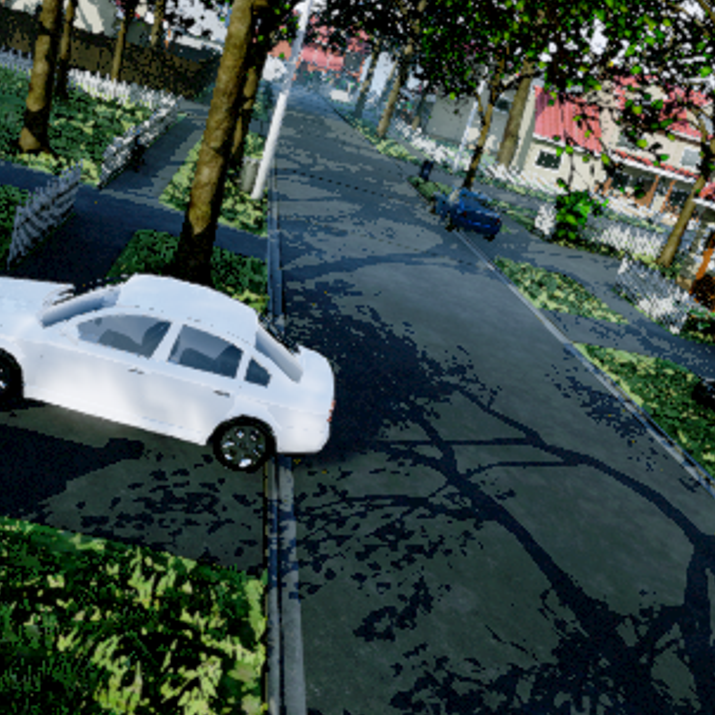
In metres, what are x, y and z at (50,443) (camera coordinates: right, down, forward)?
(-3.10, 0.82, 7.69)

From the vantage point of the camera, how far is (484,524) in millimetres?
9104

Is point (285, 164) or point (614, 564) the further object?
point (285, 164)

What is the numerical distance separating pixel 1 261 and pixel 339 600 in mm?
7826

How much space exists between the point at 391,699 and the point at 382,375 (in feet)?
21.2

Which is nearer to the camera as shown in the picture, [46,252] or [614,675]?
[614,675]

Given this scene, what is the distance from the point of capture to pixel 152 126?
78.6 feet

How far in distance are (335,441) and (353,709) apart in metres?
4.04

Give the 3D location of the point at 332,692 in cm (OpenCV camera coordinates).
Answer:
(-21, 250, 620)

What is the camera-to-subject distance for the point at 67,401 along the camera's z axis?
7.94 m

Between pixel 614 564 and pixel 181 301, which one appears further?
pixel 614 564

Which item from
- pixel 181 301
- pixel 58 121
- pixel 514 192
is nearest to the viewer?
pixel 181 301

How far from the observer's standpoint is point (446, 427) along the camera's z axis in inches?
442

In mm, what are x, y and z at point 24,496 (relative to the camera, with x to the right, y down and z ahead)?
(-2982, 1187, 6870)

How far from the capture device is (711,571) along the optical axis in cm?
976

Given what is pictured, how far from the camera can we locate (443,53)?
42.0ft

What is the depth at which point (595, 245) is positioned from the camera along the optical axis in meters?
32.2

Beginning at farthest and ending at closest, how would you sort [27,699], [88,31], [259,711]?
[88,31], [259,711], [27,699]

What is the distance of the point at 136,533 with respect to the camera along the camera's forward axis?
6.96 metres

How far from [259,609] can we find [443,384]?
6.62 m

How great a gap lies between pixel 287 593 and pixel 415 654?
47.4 inches

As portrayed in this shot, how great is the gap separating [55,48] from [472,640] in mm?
16254

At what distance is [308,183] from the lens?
27.3 m
